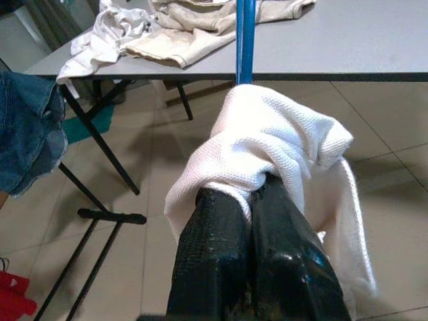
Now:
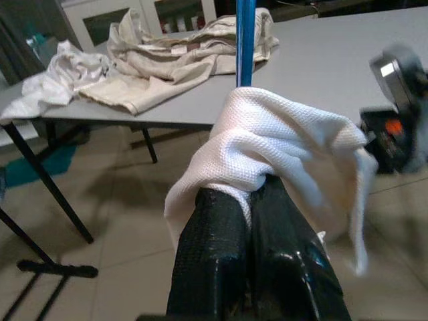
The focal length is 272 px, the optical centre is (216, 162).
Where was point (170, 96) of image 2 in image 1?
[216, 48]
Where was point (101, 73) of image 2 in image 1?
[144, 29]
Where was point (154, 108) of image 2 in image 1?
[202, 60]
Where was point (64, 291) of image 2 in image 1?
[119, 235]
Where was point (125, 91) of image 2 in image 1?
[170, 46]
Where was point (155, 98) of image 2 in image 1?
[202, 50]
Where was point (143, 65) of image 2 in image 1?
[186, 17]
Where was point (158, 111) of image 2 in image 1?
[205, 63]
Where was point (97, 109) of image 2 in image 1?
[145, 64]
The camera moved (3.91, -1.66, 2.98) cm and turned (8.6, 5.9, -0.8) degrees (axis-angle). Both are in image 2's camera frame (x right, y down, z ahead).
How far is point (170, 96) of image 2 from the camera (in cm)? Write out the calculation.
Same point in image 1: (216, 48)
Lens distortion: small
Corrected for the turn = (216, 48) rotated by (-8.6, -5.9, 0.8) degrees = (190, 93)
Disparity in x = 190 − 170 = 20 px
Pixels from centre = 190 − 216 = -26 px
Depth = (focal length × move right − pixels from centre × move ahead) ÷ disparity = (272 × 3.91 − (-26) × 2.98) ÷ 20 = (1063.52 − (-77.48)) ÷ 20 = 1141 ÷ 20 = 57.0 cm
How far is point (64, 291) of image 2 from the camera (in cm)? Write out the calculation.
Same point in image 1: (119, 235)
Lens distortion: small
Corrected for the turn = (119, 235) rotated by (-8.6, -5.9, 0.8) degrees = (78, 284)
Disparity in x = 78 − 64 = 14 px
Pixels from centre = 78 − 216 = -138 px
Depth = (focal length × move right − pixels from centre × move ahead) ÷ disparity = (272 × 3.91 − (-138) × 2.98) ÷ 14 = (1063.52 − (-411.24)) ÷ 14 = 1474.76 ÷ 14 = 105.3 cm
